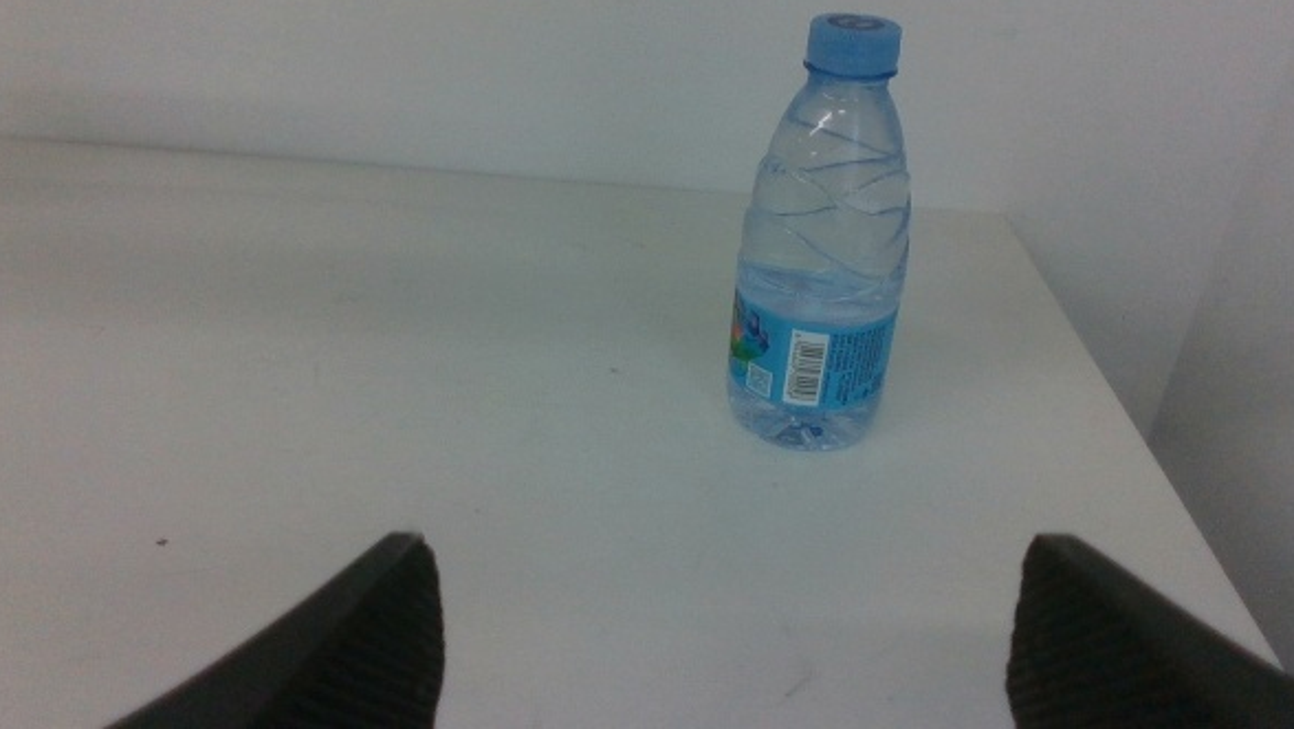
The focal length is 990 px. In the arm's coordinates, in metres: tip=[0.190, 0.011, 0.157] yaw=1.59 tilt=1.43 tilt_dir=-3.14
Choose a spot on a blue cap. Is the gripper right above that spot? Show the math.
Blue cap: at (854, 38)
Going straight down, the gripper lands: below the picture
Gap right in the picture ≈ 0.052 m
Gap up in the picture ≈ 0.264 m
Picture right, in the arm's axes = (cos(yaw), sin(yaw)) = (cos(1.59), sin(1.59)) = (-0.019, 1.000)
Picture up, in the arm's axes = (-sin(yaw), cos(yaw)) = (-1.000, -0.019)
Move = gap right × picture right + gap up × picture up = 0.052 × (-0.019, 1.000) + 0.264 × (-1.000, -0.019) = (-0.265, 0.047) m
Target = tip + move = (0.190, 0.011) + (-0.265, 0.047) = (-0.075, 0.058) m
Distance to move = √((-0.265)² + 0.047²) = 0.269 m
Lined up (within 0.02 m)? 0.269 ≥ 0.02, so no
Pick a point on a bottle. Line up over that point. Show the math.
Bottle: at (821, 263)
Going straight down, the gripper lands: below the picture
Gap right in the picture ≈ 0.050 m
Gap up in the picture ≈ 0.251 m
Picture right, in the arm's axes = (cos(yaw), sin(yaw)) = (cos(1.59), sin(1.59)) = (-0.019, 1.000)
Picture up, in the arm's axes = (-sin(yaw), cos(yaw)) = (-1.000, -0.019)
Move = gap right × picture right + gap up × picture up = 0.050 × (-0.019, 1.000) + 0.251 × (-1.000, -0.019) = (-0.252, 0.045) m
Target = tip + move = (0.190, 0.011) + (-0.252, 0.045) = (-0.062, 0.056) m
Distance to move = √((-0.252)² + 0.045²) = 0.256 m
Lined up already (within 0.02 m)? 0.256 ≥ 0.02, so no
